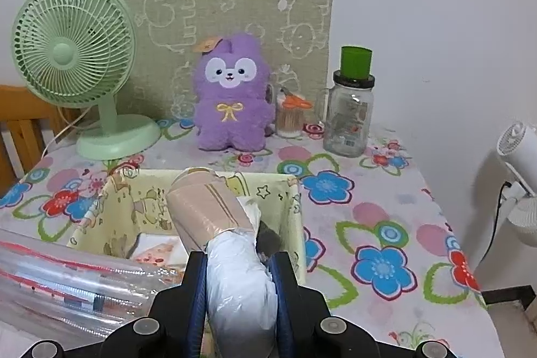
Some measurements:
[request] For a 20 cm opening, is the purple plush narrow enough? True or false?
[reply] true
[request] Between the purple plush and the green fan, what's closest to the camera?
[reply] the green fan
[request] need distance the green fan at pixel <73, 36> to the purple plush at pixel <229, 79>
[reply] about 27.3 cm
